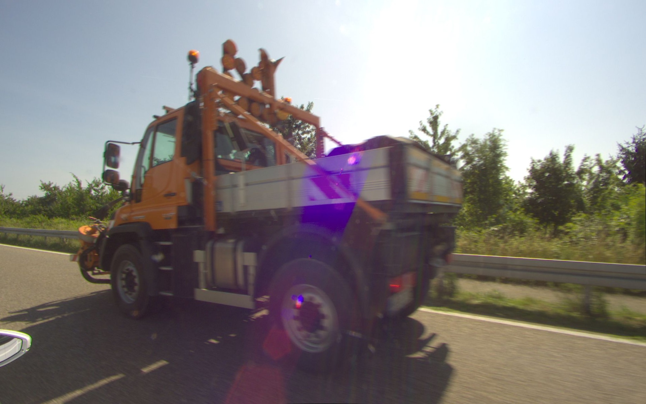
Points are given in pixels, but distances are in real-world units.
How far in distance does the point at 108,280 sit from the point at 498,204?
13.0 metres

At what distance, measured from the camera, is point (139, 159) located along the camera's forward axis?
485 centimetres

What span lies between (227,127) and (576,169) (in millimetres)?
13799

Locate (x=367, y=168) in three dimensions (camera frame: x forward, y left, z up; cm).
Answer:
(271, -36, 31)

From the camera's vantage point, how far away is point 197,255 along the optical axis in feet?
12.6

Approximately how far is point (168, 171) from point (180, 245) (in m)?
0.99

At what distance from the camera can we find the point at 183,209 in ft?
13.6

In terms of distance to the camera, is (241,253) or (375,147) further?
(241,253)

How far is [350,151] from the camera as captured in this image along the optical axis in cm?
523

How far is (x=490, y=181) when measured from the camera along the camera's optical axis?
13726mm

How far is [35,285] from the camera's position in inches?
264

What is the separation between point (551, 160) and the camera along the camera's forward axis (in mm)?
12544

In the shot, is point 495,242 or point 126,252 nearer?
point 126,252

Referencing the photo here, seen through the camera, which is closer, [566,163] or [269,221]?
[269,221]

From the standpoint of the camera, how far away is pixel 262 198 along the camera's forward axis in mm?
3309

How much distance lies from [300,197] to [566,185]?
42.8 feet

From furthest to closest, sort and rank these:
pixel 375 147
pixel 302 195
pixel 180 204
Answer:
1. pixel 180 204
2. pixel 302 195
3. pixel 375 147

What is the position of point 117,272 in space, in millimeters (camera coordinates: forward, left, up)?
(4834, 3013, -898)

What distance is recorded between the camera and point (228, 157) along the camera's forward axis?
461 centimetres

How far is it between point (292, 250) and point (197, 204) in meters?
1.45

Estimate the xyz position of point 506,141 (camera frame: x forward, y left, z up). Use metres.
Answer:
(12.08, -6.68, 2.33)

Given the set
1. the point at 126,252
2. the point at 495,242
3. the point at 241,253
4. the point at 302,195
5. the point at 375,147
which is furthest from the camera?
the point at 495,242

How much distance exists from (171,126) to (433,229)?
12.7 feet
